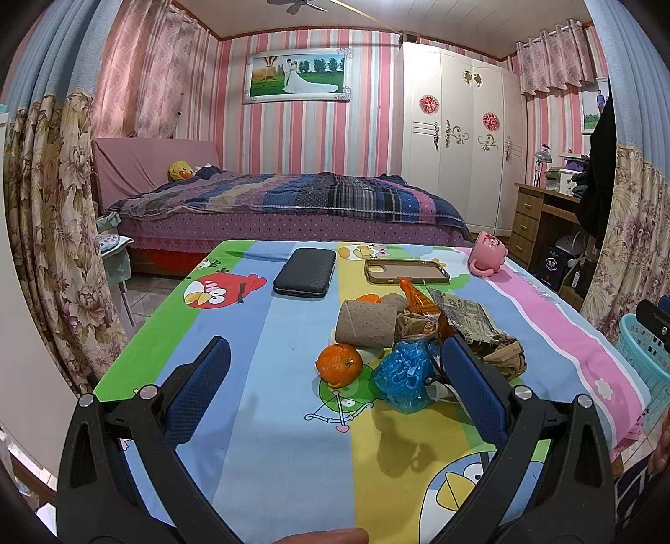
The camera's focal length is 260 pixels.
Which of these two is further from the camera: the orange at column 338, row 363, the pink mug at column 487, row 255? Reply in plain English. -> Of the orange at column 338, row 363 and the pink mug at column 487, row 255, the more remote from the camera is the pink mug.
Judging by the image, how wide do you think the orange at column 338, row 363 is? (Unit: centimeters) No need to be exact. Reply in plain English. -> The orange at column 338, row 363 has a width of 4 centimeters.
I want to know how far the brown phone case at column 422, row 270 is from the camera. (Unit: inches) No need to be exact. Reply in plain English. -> The z-distance from the camera to the brown phone case at column 422, row 270 is 18 inches.
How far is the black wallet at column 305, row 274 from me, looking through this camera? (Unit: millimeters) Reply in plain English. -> Looking through the camera, the black wallet at column 305, row 274 is about 408 millimeters away.
